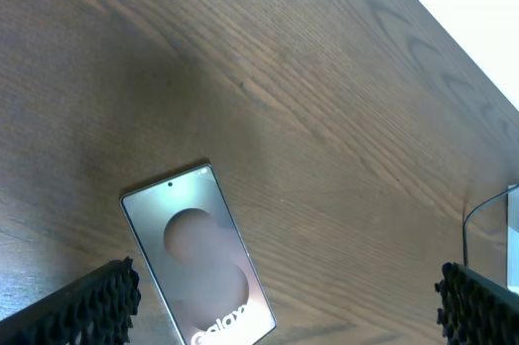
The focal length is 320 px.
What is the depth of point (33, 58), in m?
0.23
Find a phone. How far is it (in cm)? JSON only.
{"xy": [177, 211], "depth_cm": 26.1}
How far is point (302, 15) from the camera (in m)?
0.39
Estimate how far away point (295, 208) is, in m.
0.34
